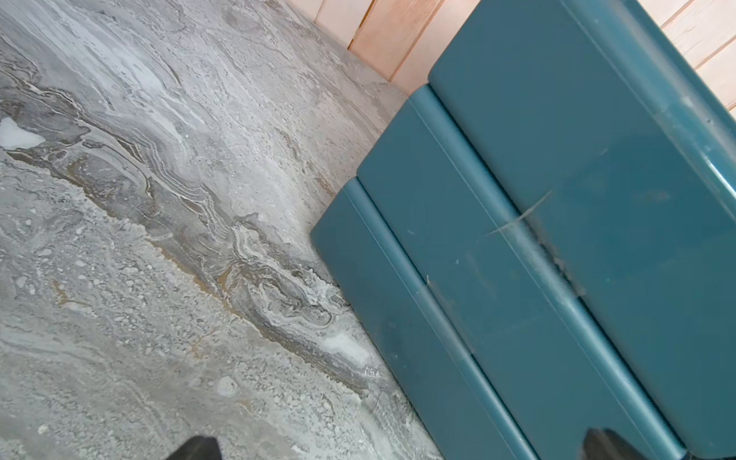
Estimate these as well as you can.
> Which has more distance from the camera: point (388, 59) or point (87, 17)? Use a full sentence.
Of point (87, 17) and point (388, 59), the camera is farther from point (388, 59).
> Which is nearer in depth, point (467, 440) or point (641, 301)? Use a full sentence.
In the comparison between point (467, 440) and point (641, 301), the closer to the camera is point (641, 301).
> Farther one, point (237, 380) or point (515, 106)? Use a full sentence.
Of point (237, 380) and point (515, 106), the one with the larger depth is point (237, 380).
> Estimate depth: point (558, 211). Use a full sentence.
From the viewpoint of this photo, point (558, 211) is 15.9 centimetres away.
> I need the actual distance from point (558, 211) to point (467, 440), not the on-screen one. Use a full sentence.
The 3D distance between point (558, 211) and point (467, 440) comes to 15.3 centimetres.
